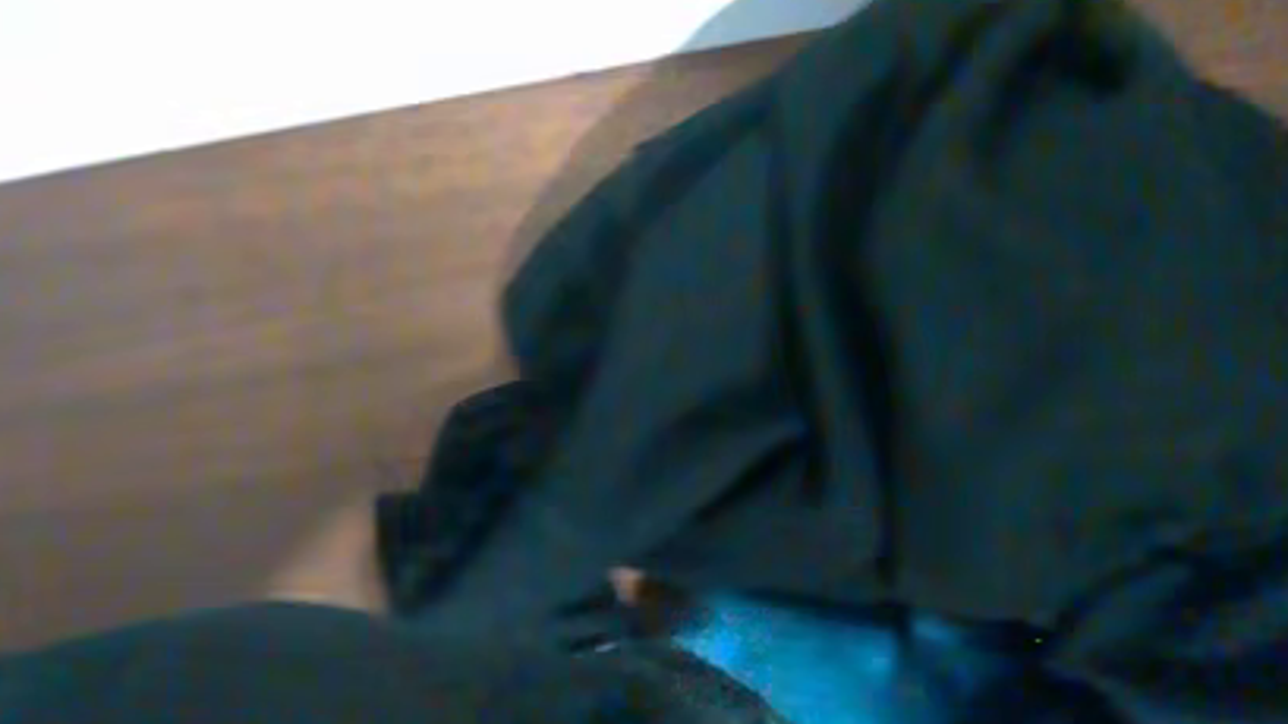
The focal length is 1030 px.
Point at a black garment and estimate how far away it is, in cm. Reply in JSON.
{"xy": [917, 316], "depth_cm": 26.3}
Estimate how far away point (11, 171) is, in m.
0.44
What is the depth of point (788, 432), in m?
0.30
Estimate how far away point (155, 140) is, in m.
0.43
